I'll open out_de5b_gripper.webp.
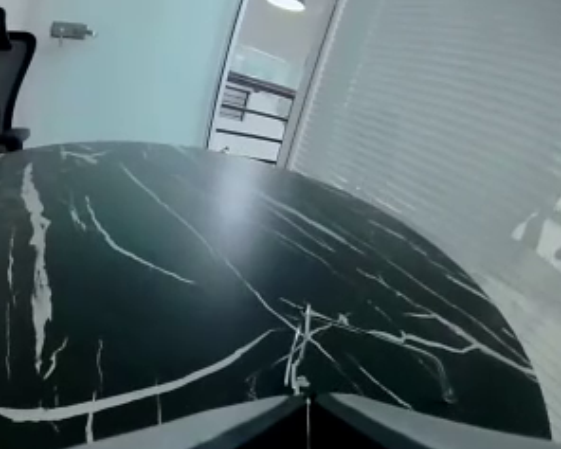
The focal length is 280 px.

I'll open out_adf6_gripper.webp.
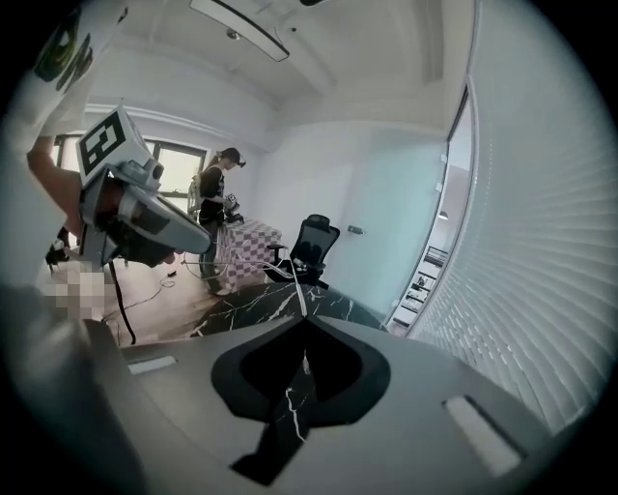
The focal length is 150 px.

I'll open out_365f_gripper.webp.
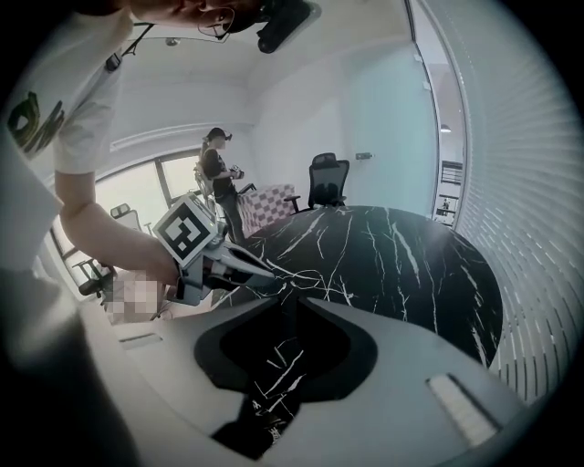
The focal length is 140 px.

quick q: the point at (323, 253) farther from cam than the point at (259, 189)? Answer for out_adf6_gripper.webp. No
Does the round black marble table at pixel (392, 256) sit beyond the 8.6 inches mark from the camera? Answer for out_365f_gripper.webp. Yes
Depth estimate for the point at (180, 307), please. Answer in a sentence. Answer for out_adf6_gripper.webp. The scene depth at the point at (180, 307) is 43.8 inches.
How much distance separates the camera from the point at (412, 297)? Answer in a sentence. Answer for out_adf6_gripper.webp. Measured from the camera, the point at (412, 297) is 67.8 inches away.
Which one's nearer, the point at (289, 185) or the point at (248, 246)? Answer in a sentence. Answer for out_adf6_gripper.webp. From the camera's viewpoint, the closer of the point at (289, 185) and the point at (248, 246) is the point at (248, 246).
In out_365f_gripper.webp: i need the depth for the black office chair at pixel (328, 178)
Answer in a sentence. The camera sees the black office chair at pixel (328, 178) at a depth of 61.5 inches.
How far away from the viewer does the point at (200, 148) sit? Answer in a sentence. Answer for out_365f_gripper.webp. The point at (200, 148) lies at roughly 85.4 inches from the camera.
